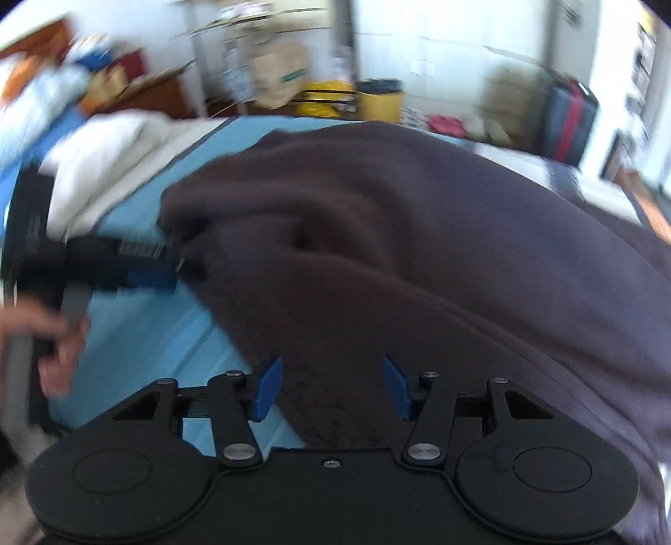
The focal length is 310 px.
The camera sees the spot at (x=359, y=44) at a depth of 128.1 cm.
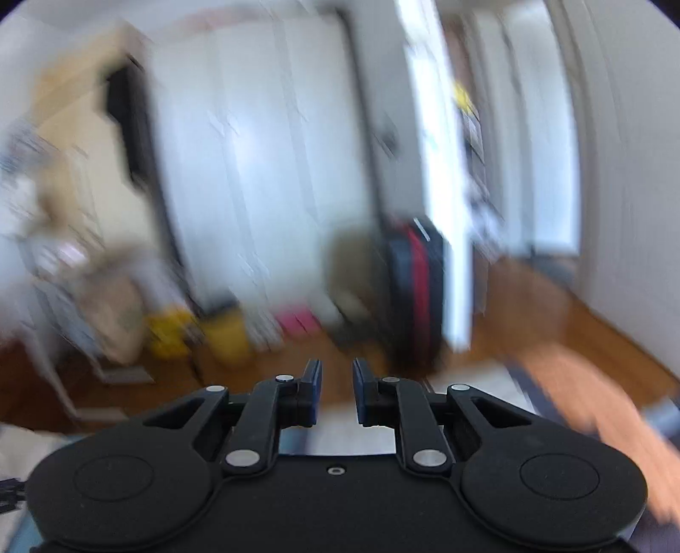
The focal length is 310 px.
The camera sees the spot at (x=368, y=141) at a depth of 160.2 cm.
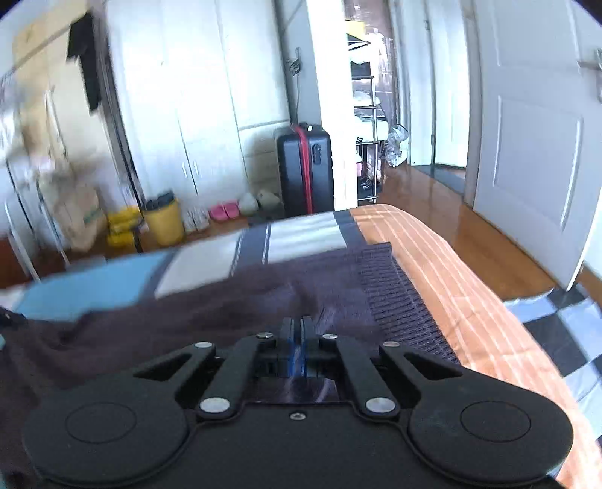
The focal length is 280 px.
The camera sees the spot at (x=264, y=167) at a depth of 183.5 cm.
